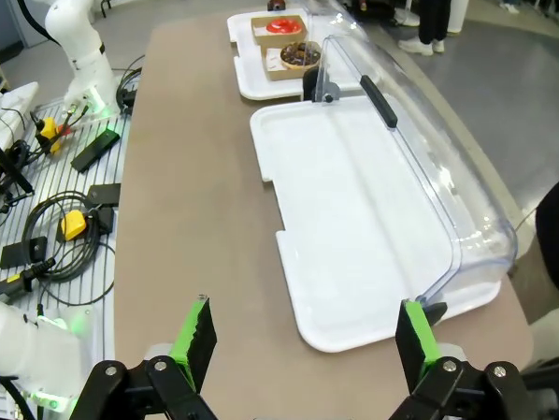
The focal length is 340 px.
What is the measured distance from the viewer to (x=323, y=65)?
1.904 feet

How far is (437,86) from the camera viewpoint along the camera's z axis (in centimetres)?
213.9

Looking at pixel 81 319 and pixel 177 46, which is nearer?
pixel 81 319

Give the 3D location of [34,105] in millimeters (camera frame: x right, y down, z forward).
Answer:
(-911, -390, 977)

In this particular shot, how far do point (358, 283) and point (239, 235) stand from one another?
0.618 feet

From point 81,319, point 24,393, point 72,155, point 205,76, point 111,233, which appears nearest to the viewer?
point 24,393

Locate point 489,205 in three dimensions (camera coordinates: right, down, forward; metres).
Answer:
(0.224, -0.006, 0.313)

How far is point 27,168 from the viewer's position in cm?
81.3

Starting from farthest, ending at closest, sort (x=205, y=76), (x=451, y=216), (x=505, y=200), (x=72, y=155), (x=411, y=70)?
1. (x=411, y=70)
2. (x=505, y=200)
3. (x=72, y=155)
4. (x=205, y=76)
5. (x=451, y=216)

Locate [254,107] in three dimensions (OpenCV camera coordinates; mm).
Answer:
(-52, -212, 677)

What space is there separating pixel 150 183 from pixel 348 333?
412 mm

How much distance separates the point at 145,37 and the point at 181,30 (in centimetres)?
223.6

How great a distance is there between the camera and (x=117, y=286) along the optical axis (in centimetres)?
46.1

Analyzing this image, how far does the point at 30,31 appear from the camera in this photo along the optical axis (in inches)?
117.50

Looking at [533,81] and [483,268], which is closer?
[483,268]

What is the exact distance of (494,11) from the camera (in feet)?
10.713

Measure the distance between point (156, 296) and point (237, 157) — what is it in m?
0.279

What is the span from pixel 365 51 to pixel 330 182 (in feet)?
0.720

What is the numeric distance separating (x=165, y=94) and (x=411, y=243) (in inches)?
23.95

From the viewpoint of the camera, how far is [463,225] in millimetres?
295

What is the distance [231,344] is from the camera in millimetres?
412

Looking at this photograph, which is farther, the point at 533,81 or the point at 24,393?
the point at 533,81

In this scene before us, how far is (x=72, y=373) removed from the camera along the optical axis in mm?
470
